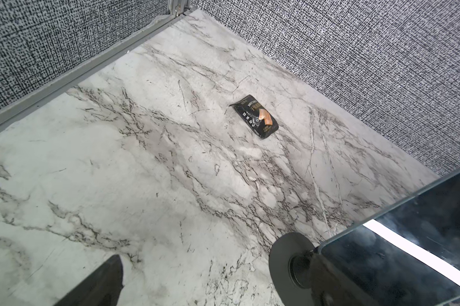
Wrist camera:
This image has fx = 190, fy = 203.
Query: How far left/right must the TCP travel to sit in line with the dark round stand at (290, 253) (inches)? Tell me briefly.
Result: 3.7in right.
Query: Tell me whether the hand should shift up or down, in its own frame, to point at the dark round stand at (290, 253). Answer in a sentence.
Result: Shift down.
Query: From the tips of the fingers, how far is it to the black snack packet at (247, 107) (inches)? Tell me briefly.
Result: Close to 9.8in.
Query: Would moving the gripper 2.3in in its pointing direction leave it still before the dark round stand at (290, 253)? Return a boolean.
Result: true
